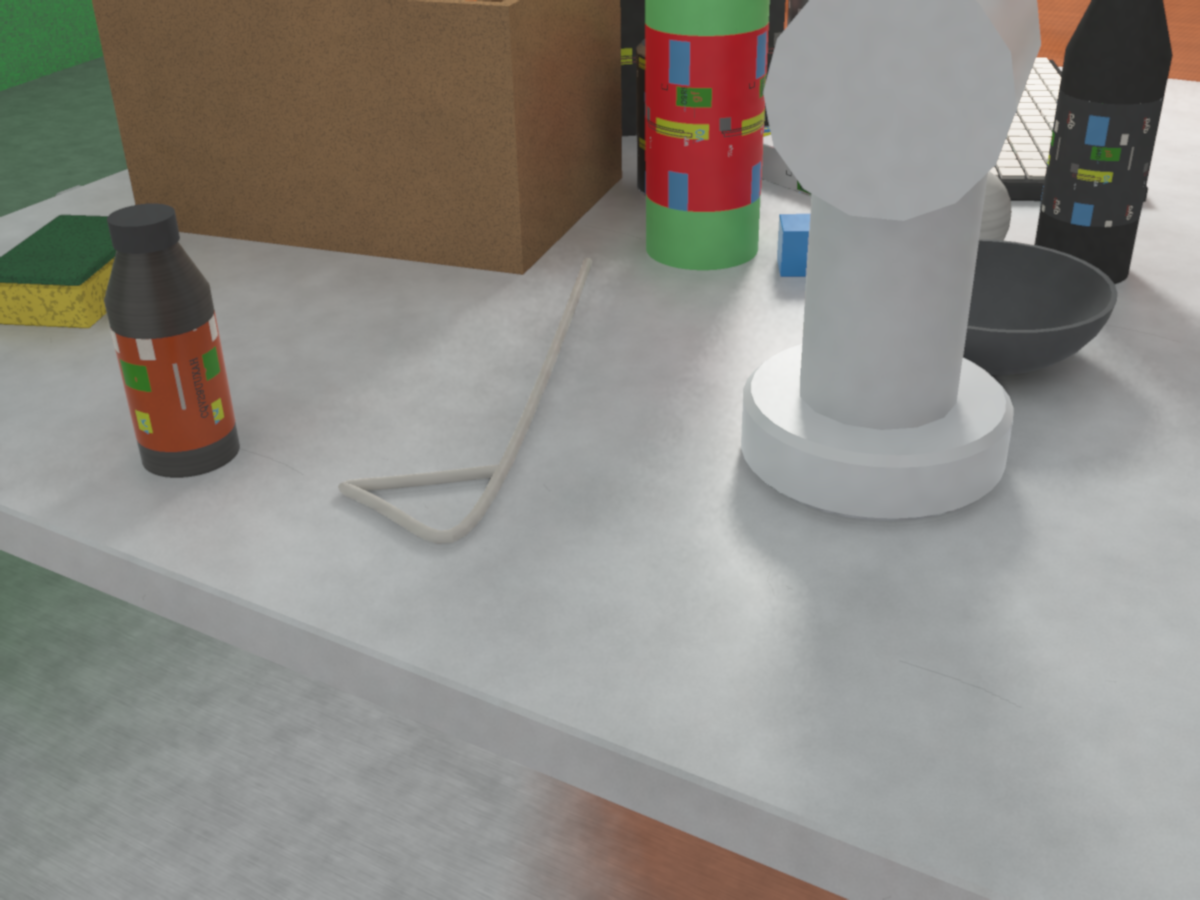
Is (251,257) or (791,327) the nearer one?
(791,327)

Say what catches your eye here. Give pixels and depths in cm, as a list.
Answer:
- bottle [168,347]: 60.5 cm

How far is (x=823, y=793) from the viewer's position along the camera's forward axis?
45.1 cm

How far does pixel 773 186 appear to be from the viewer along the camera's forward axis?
98.6 cm

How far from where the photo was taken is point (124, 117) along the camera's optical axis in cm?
89.6

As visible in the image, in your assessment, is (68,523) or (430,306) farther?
(430,306)

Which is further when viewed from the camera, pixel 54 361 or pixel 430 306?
pixel 430 306

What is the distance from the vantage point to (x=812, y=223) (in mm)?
580

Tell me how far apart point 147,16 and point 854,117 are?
54.1 cm

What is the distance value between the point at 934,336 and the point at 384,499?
265mm

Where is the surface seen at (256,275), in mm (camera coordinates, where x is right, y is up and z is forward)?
(-227, 115, 858)

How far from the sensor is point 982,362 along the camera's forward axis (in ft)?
2.247

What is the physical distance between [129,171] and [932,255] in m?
0.608

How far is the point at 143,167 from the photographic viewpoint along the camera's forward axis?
912 mm

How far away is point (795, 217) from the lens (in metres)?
0.841

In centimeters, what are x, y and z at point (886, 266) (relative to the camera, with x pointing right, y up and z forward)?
(12.3, 7.9, 55.7)

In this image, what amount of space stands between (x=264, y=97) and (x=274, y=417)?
0.270 meters

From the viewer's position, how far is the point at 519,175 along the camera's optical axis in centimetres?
81.8
